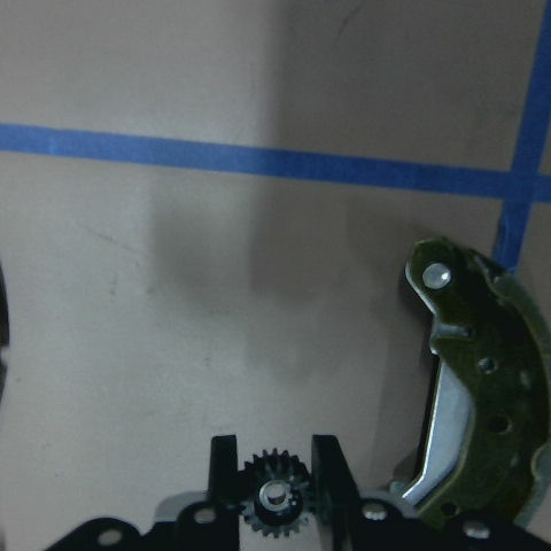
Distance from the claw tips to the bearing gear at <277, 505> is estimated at 0.7 in.
